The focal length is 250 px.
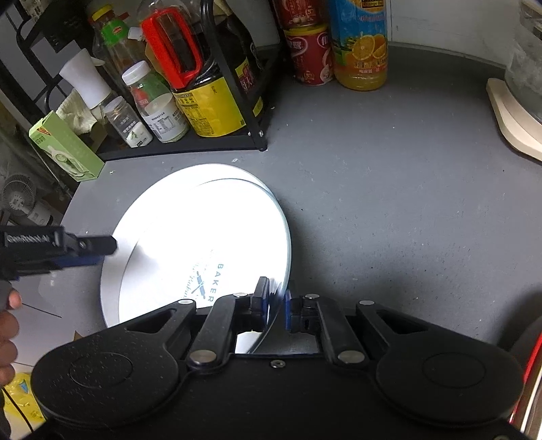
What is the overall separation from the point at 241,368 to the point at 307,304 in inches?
2.07

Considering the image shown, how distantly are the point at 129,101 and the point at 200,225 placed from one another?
0.274 meters

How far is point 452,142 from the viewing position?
23.9 cm

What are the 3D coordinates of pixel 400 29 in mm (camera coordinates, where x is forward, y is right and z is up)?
(264, 186, 297)

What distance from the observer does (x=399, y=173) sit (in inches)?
9.43

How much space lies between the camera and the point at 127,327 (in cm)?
6.4

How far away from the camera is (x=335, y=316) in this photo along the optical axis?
3.16 inches

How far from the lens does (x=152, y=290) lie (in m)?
0.196

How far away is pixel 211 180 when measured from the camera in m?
0.219

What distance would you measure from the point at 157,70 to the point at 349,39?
0.813 feet

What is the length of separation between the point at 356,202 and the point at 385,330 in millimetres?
185

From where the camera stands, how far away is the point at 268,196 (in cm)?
18.2

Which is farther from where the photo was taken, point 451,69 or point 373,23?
point 451,69

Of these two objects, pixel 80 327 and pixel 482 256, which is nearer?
pixel 482 256

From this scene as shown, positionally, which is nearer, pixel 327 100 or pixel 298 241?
pixel 298 241

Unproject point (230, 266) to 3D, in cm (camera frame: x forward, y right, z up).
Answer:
(18.9, -3.7, -3.3)

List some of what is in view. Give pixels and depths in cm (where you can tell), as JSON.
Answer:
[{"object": "large plate", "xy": [136, 230], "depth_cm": 22.3}, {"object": "orange juice bottle", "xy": [361, 43], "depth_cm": 23.9}, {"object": "black rack", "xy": [189, 148], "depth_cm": 32.2}, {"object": "smaller plate", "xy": [216, 243], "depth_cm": 20.2}, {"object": "green carton", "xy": [65, 148]}]

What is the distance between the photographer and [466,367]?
1.65 inches
